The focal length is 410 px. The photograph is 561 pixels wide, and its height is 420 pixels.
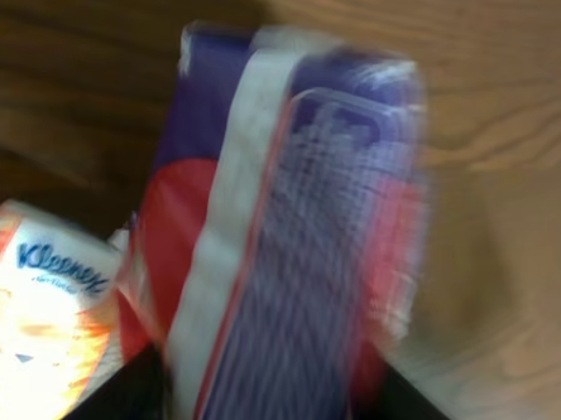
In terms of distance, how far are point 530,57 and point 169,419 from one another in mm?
384

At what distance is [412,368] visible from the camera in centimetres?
32.6

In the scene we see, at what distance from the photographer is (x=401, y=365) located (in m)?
0.316

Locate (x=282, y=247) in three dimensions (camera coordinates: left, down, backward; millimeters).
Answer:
(0, 7, -79)

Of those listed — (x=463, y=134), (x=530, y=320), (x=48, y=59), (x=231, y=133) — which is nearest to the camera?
(x=231, y=133)

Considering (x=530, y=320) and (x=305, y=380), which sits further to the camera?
(x=530, y=320)

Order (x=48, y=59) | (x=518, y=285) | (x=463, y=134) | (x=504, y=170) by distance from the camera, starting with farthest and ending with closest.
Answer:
1. (x=518, y=285)
2. (x=504, y=170)
3. (x=463, y=134)
4. (x=48, y=59)

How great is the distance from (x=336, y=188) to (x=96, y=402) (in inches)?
2.22

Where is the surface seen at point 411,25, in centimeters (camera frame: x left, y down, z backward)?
(-7.8, -11.1, -25.2)

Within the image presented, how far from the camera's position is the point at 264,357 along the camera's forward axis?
73 mm

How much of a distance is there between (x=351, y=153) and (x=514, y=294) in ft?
1.321

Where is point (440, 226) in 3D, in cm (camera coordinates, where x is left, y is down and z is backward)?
(-11.7, 1.2, -31.1)

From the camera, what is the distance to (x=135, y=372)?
7.4 centimetres

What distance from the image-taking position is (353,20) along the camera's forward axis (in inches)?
8.82

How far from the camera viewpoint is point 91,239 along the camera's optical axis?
0.138m

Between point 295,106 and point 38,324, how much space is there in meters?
0.108

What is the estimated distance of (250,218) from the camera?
8.3 cm

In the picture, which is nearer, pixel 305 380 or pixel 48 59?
pixel 305 380

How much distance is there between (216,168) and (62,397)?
0.105 metres

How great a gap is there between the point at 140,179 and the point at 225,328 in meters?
0.111

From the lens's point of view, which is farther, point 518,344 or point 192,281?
point 518,344

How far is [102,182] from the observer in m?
0.161

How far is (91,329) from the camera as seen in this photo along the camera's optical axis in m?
0.137
